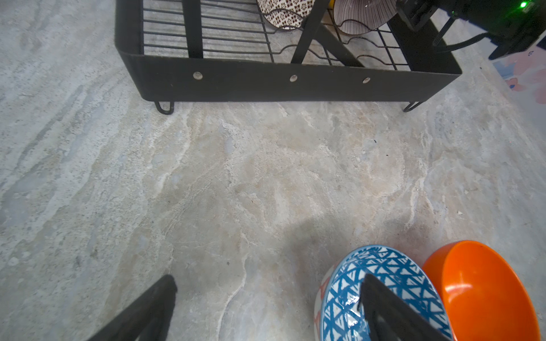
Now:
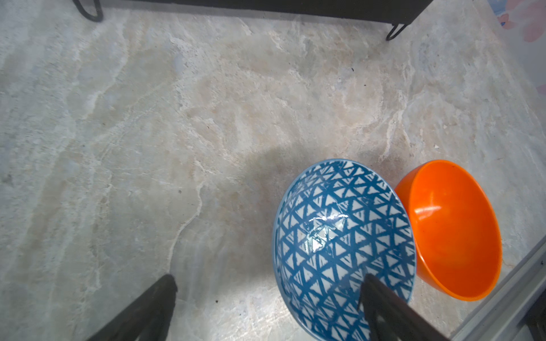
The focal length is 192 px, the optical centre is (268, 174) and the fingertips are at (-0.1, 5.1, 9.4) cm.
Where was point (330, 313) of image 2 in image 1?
out of view
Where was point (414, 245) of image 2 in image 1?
[450, 333]
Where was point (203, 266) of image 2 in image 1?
[247, 338]
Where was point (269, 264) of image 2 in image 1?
[306, 338]
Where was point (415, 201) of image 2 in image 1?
[446, 277]
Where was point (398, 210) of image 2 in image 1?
[432, 295]
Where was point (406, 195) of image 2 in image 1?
[437, 275]
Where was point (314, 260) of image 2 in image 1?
[349, 336]
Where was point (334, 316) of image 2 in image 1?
out of view
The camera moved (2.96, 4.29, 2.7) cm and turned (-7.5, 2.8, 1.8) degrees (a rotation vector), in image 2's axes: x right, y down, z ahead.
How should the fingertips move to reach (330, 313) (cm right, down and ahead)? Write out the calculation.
In image 1: out of view, so can't triangulate
Depth ≈ 13.9 cm
Right of the camera ≈ 4.5 cm
Down from the camera ≈ 9.4 cm
From the fingertips = (right, down, depth) - fingertips = (4.5, 9.4, 13.9) - (-0.1, 5.1, 9.4) = (4.6, 4.3, 4.5) cm
Between the fingers? no
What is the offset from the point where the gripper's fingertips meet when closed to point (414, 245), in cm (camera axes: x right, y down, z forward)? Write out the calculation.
In image 1: (450, 333)
Lens distortion: small, but non-square pixels can throw off triangulation
Depth ≈ 14.8 cm
Right of the camera ≈ 11.3 cm
Down from the camera ≈ 5.2 cm
From the fingertips = (right, down, depth) - fingertips = (11.3, 5.2, 14.8) - (-0.1, 5.1, 9.4) = (11.4, 0.1, 5.4) cm
Between the fingers? no
